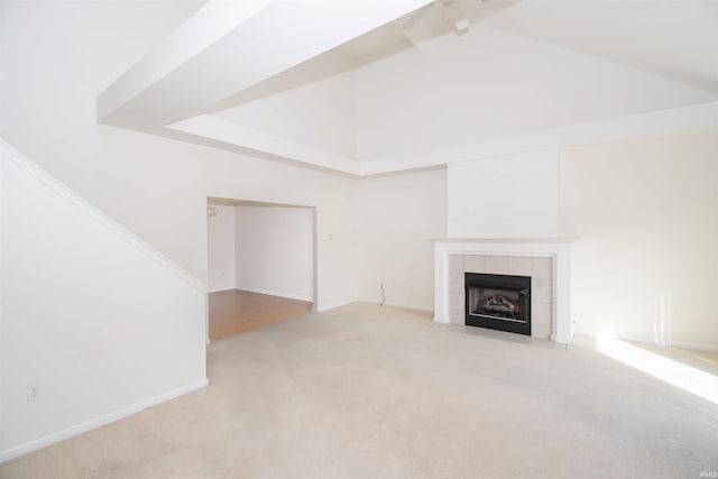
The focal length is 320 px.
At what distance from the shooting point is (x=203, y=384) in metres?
3.27

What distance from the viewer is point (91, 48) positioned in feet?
11.3

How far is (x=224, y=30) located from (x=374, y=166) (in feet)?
15.7

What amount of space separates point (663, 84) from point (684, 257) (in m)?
2.24

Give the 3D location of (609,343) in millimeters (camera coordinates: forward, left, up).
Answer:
(4414, -3479, -1448)

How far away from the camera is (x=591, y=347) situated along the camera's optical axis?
170 inches

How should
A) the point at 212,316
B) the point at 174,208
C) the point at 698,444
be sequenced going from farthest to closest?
the point at 212,316 → the point at 174,208 → the point at 698,444

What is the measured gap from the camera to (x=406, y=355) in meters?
4.07

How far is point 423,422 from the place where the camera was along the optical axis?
8.56 ft

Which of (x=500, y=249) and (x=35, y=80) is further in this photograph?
(x=500, y=249)

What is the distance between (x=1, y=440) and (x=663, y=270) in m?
6.98

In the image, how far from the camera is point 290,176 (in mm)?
5723

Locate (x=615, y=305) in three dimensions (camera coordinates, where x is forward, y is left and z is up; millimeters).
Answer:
(4598, -3704, -957)

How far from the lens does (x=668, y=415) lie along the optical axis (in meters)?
2.68

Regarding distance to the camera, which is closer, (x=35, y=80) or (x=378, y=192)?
(x=35, y=80)

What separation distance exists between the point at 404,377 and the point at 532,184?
3.55 m

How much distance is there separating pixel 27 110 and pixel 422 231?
5.77 metres

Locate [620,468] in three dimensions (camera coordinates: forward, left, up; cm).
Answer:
(209, -172, -150)

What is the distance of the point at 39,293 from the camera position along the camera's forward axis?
7.98 ft

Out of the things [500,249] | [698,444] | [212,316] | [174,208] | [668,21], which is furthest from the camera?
[212,316]

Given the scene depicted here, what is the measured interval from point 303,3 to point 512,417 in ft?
10.9

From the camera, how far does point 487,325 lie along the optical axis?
520 centimetres

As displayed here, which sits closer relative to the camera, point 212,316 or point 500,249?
point 500,249
